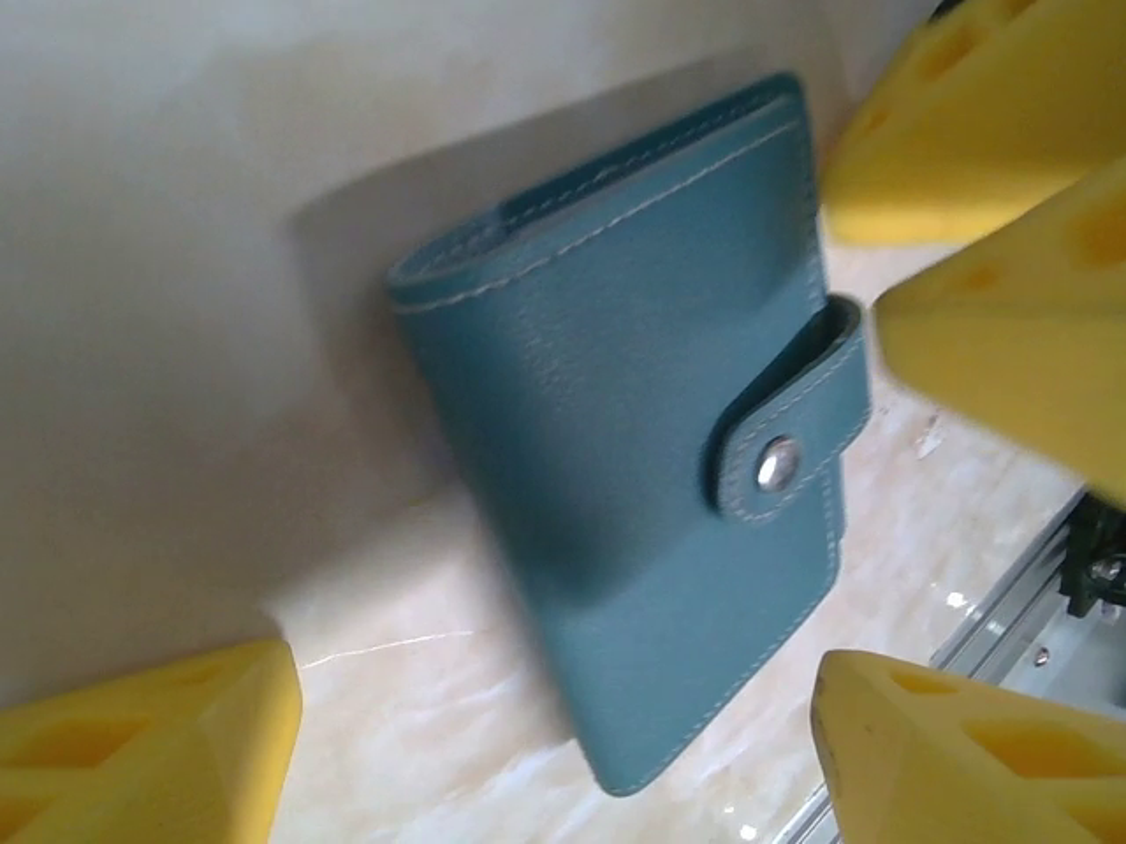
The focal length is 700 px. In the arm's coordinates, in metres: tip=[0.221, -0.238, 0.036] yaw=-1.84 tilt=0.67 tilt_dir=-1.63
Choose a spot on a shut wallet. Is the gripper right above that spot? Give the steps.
Shut wallet: pixel (616, 510)
Spot straight below the gripper: (470, 606)
Gap right in the picture ≈ 0.014 m
Gap up in the picture ≈ 0.020 m
Picture right, in the arm's axes = (cos(yaw), sin(yaw)) = (cos(-1.84), sin(-1.84)) = (-0.266, -0.964)
Picture up, in the arm's axes = (-sin(yaw), cos(yaw)) = (0.964, -0.266)
Move = gap right · picture right + gap up · picture up = 0.014 · (-0.266, -0.964) + 0.020 · (0.964, -0.266) = (0.016, -0.019) m
New position = tip + move = (0.221, -0.238) + (0.016, -0.019) = (0.237, -0.257) m
Length of the move = √(0.016² + (-0.019)²) = 0.025 m
Lined up (within 0.02 m)? 0.025 ≥ 0.02, so no
